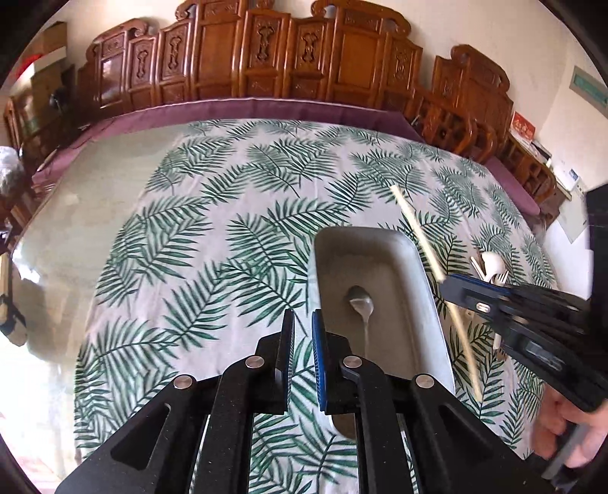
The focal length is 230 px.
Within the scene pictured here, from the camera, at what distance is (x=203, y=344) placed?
0.212 m

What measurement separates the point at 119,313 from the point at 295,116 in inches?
35.07

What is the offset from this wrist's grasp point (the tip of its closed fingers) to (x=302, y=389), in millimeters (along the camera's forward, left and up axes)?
(70, 1, -91)

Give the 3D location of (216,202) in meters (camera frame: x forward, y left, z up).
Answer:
(0.327, 0.132, 0.084)

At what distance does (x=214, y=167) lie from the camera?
0.379m

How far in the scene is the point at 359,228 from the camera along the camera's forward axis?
25.5 centimetres

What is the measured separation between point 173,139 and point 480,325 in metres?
0.704

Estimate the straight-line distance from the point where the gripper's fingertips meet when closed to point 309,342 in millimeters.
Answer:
111

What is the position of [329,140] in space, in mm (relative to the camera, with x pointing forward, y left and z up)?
(479, -58, 266)

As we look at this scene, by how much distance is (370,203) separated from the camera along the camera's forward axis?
1.201 feet

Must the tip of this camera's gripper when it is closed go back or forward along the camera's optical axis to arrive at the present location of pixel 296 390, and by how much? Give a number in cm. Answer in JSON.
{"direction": "forward", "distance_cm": 6.9}

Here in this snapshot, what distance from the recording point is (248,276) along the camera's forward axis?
26.5 cm

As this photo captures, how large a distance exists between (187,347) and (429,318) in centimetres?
25.2

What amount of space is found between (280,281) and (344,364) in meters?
0.193

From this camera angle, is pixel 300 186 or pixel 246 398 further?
pixel 300 186

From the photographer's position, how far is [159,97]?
0.868m

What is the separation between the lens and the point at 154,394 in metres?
0.171

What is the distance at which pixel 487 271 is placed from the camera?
294mm

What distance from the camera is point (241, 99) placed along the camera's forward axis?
0.900 meters

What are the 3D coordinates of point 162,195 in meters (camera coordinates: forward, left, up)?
(0.327, 0.236, 0.106)

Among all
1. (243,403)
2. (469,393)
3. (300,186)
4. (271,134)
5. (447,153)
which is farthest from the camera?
(447,153)

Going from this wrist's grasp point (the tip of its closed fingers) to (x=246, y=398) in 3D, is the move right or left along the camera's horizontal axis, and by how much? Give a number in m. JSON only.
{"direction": "left", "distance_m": 0.018}

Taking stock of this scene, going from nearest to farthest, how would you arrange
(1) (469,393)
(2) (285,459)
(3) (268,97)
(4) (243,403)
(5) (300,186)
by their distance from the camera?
(4) (243,403) → (2) (285,459) → (1) (469,393) → (5) (300,186) → (3) (268,97)

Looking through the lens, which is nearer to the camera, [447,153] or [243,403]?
[243,403]

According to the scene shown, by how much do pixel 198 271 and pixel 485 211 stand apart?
1.961 feet

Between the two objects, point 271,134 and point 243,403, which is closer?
point 243,403

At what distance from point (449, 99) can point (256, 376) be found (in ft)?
5.080
